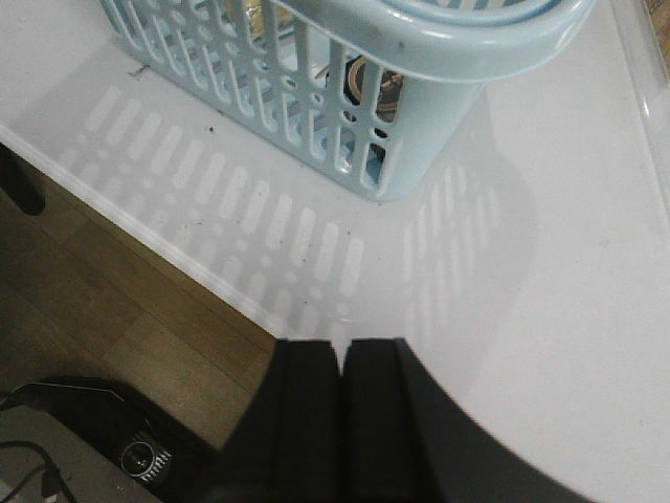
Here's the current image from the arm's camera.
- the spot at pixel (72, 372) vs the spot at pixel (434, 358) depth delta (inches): 29
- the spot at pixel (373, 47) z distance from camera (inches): 7
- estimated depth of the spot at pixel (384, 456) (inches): 3
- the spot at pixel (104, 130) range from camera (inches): 15
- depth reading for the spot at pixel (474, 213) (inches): 14
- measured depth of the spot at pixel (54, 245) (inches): 46
